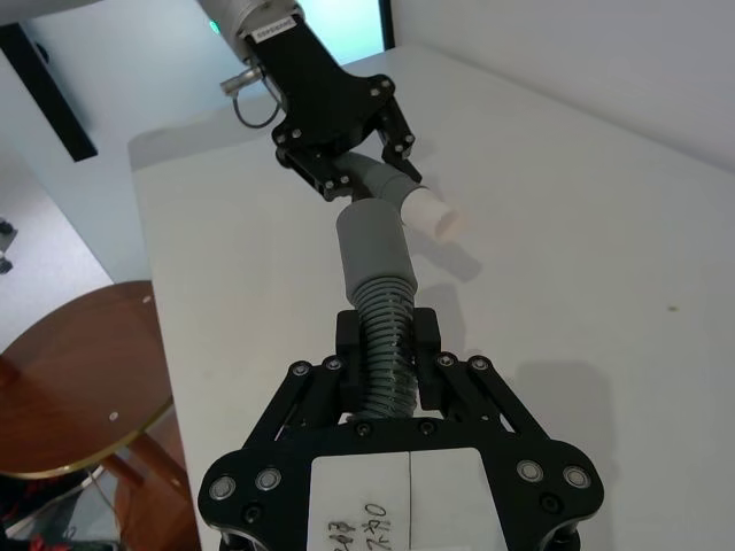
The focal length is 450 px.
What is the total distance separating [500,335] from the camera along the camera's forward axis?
32.0 centimetres

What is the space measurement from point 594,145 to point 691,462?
312 mm

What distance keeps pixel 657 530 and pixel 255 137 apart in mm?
605

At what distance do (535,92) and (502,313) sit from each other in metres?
0.340

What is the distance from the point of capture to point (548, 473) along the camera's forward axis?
0.348 ft

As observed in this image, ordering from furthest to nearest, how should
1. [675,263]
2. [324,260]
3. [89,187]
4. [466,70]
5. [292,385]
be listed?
[89,187]
[466,70]
[324,260]
[675,263]
[292,385]

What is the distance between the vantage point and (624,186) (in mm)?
392

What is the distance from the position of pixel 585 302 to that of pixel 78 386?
645 millimetres

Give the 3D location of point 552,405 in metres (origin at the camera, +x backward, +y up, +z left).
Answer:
(-0.275, -0.080, -0.112)

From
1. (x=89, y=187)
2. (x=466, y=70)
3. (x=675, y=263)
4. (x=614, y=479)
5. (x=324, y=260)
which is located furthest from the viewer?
(x=89, y=187)

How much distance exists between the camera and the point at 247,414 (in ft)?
1.044

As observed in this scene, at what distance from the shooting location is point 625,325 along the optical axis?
30.0cm

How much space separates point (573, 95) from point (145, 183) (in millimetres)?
551

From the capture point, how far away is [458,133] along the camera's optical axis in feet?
1.707

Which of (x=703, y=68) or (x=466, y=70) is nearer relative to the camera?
(x=703, y=68)

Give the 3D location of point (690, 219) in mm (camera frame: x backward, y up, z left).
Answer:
(-346, 43, -249)

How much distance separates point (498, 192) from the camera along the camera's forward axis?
42.9cm

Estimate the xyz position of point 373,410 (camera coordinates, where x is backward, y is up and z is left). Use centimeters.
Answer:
(-15.5, -4.7, -0.1)

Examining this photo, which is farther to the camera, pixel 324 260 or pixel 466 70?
pixel 466 70

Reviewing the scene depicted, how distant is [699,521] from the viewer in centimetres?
21.7

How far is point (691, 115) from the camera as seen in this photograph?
37.5 centimetres

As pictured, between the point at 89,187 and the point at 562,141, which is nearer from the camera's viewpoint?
the point at 562,141

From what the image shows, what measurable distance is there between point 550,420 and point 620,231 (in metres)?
0.177
